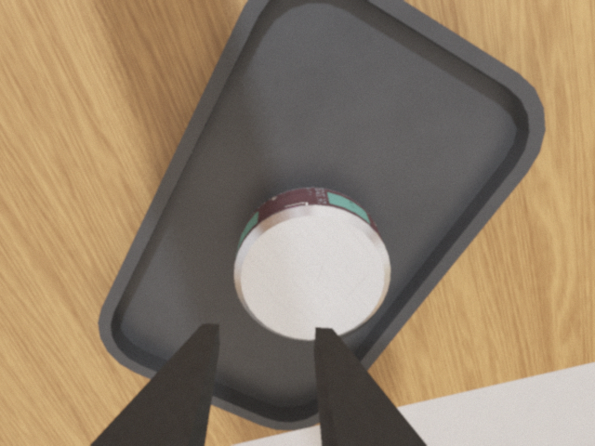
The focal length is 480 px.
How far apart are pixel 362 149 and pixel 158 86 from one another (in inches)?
4.52

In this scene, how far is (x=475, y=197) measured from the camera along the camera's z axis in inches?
10.96

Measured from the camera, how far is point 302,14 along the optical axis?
0.237 meters

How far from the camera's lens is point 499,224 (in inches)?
11.42

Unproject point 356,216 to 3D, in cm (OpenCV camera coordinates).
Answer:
(3.0, -0.4, 24.9)

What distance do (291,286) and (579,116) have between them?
17.9 cm

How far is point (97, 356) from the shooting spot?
1.062 ft

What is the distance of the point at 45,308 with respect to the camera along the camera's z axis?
307 mm

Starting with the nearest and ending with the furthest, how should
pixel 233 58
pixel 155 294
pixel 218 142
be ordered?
pixel 233 58
pixel 218 142
pixel 155 294

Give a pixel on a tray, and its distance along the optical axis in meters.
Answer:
(336, 133), 0.262 meters

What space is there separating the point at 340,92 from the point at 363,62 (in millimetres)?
18

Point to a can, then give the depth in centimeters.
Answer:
[310, 264], 25.5 centimeters

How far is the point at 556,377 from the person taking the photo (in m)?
1.260

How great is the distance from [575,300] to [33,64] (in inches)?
13.68

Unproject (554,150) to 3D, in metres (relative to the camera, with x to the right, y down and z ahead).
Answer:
(0.141, -0.040, 0.272)

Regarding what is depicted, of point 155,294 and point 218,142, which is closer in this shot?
point 218,142

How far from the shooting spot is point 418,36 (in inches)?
9.56

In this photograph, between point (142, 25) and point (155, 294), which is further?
point (155, 294)

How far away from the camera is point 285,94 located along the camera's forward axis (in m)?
0.252
